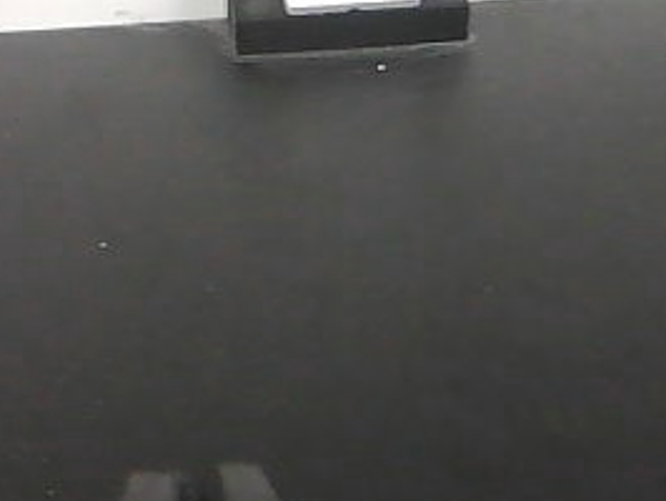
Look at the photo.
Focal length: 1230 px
Query: Tell me how far into the scene pixel column 211, row 144 sits, measured from the camera. [inches] Round it.
Result: I'd estimate 26 in.
Query: Tell me how far into the scene pixel column 589, row 181 sits, measured from the camera. [inches] Round it.
Result: I'd estimate 24 in.
Query: Tell me how far into the scene pixel column 602, row 289 sits, measured from the camera. [inches] Round it.
Result: I'd estimate 20 in.
Query: Tell me how far into the scene pixel column 306, row 331 sits, measured from the camera. [inches] Round it.
Result: I'd estimate 19 in.
Query: Tell me how far into the scene pixel column 341, row 86 sits, measured from the camera. [inches] Round it.
Result: I'd estimate 29 in.
Query: Tell me how far into the scene pixel column 121, row 11 sits, measured from the camera. [inches] Round it.
Result: I'd estimate 33 in.
Query: What's the distance to pixel column 204, row 93 from the camera position, in inches? Round it.
Result: About 28 in from the camera.
